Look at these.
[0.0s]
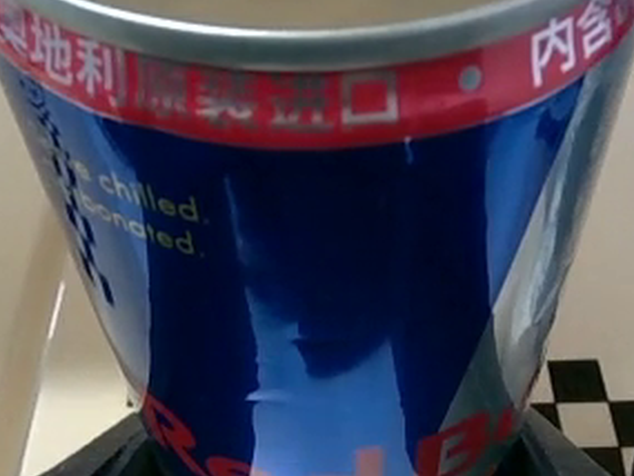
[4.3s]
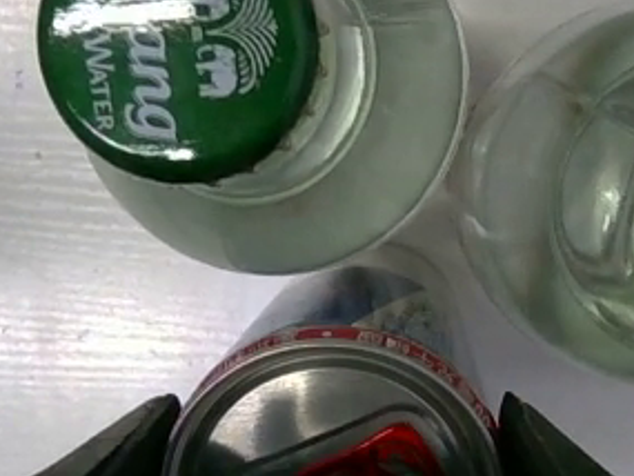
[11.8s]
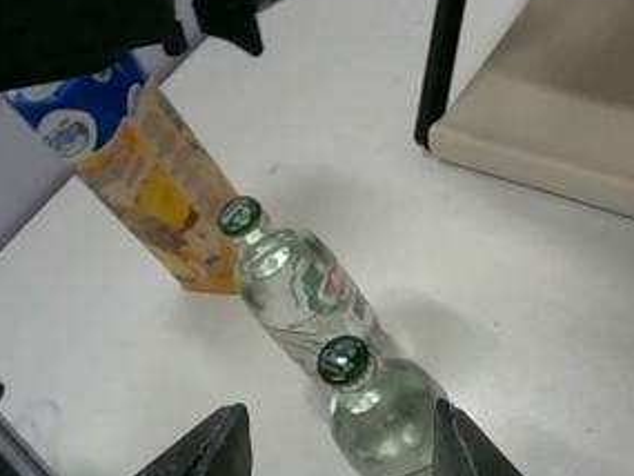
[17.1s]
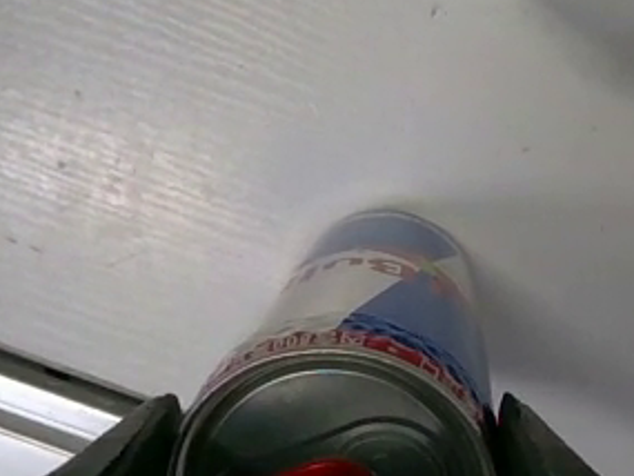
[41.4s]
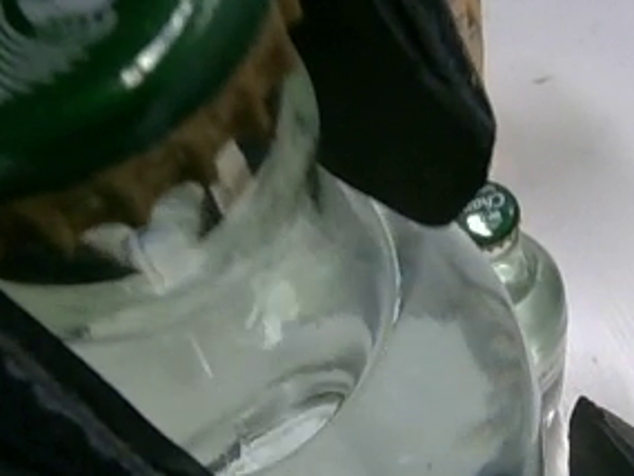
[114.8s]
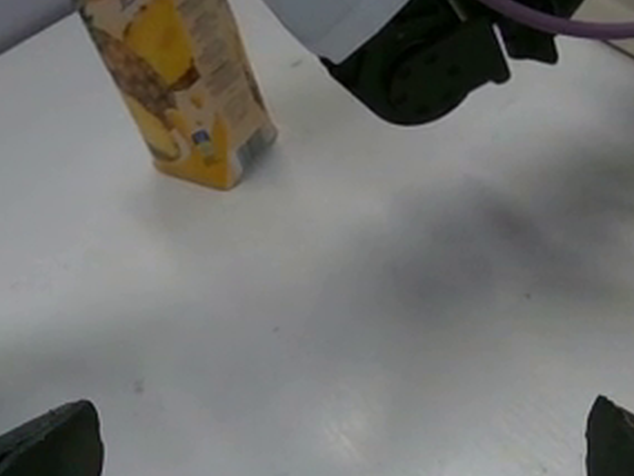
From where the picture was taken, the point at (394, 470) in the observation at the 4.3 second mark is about 122 millimetres away.
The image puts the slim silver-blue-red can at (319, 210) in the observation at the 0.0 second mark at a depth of 59 millimetres.
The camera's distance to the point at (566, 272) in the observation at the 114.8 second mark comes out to 475 millimetres.
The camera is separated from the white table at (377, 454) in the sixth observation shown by 430 millimetres.
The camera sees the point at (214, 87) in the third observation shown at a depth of 896 millimetres.
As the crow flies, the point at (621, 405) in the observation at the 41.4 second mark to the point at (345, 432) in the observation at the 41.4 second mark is 376 millimetres.
